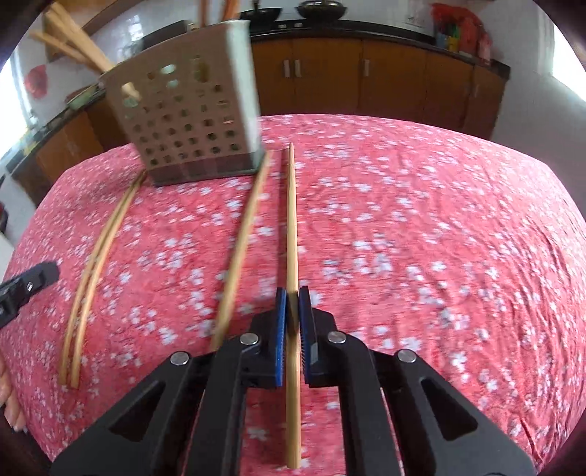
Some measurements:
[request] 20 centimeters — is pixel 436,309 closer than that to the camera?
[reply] Yes.
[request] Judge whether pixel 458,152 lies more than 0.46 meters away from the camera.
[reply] No.
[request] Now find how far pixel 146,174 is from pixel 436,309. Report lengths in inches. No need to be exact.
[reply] 13 inches.
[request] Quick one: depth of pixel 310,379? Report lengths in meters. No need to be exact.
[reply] 0.07 meters.
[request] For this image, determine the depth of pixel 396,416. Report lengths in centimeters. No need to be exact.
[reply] 5 centimeters.
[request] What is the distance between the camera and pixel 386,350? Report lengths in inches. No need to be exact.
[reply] 4 inches.
